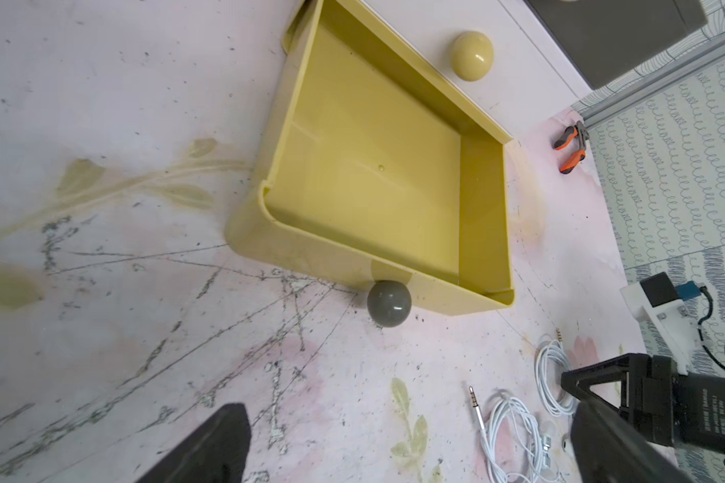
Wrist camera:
Q: Lateral shift needed to align the end effector with the pulled-out yellow drawer at column 293, row 252? In m, please.
A: About 0.064 metres left.
Q: How far must the end effector move forward until its tips are level with the pulled-out yellow drawer at column 293, row 252? In m, please.
A: 0.099 metres forward.
